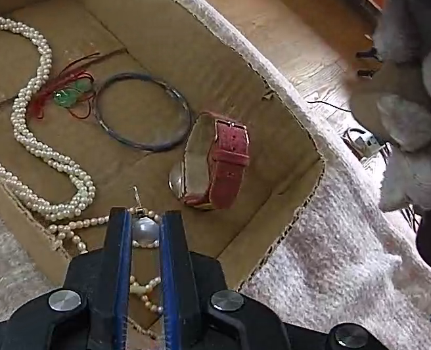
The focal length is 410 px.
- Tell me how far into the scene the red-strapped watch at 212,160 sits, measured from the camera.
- Roughly 219 mm from the viewpoint.
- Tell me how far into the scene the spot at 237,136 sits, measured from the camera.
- Roughly 221 mm from the viewpoint.
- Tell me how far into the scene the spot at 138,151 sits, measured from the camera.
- Roughly 258 mm from the viewpoint.
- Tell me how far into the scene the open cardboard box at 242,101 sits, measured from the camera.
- Roughly 278 mm from the viewpoint.
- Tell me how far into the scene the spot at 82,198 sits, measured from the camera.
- Roughly 216 mm from the viewpoint.
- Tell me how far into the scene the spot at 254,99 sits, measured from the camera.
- Roughly 272 mm from the viewpoint.
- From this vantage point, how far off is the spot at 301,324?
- Somewhere near 254 mm.
